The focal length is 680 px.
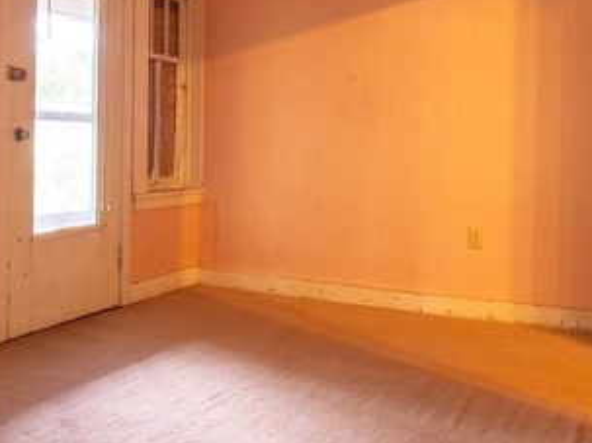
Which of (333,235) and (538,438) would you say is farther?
(333,235)

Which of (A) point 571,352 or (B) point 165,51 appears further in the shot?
(B) point 165,51

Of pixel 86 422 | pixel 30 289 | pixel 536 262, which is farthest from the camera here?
pixel 536 262

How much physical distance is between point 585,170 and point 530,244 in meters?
0.46

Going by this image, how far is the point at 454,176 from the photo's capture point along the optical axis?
157 inches

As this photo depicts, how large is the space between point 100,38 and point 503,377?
8.27 feet

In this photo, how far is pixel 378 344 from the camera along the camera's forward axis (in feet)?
11.2

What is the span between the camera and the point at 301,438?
2.27 m

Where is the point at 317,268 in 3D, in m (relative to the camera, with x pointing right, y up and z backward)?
(0.11, -0.28, -4.34)

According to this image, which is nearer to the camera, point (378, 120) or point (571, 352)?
point (571, 352)

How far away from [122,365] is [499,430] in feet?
4.67

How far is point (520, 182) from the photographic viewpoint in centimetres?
386

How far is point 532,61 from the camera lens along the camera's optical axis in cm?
377

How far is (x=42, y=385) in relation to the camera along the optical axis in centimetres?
254

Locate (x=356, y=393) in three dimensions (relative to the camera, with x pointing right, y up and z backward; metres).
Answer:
(0.21, -0.63, -2.71)

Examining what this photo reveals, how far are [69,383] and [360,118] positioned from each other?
2.37 m

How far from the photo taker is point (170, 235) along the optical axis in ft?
14.2

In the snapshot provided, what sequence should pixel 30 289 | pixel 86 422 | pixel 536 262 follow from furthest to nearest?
pixel 536 262 → pixel 30 289 → pixel 86 422

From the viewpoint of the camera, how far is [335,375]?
291 cm

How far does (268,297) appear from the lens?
4.31 meters

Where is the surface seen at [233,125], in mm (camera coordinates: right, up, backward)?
(-418, 636, -4469)

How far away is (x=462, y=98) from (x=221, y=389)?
219 centimetres

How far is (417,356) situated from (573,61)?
1.73 metres
